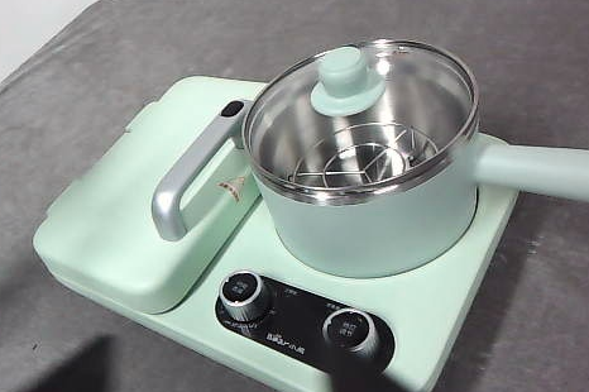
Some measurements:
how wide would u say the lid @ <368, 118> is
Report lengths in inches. About 3.9in.
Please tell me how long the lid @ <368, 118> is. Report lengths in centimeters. Maybe 15.2cm.
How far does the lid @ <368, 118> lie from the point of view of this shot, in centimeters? 39.2cm or so.
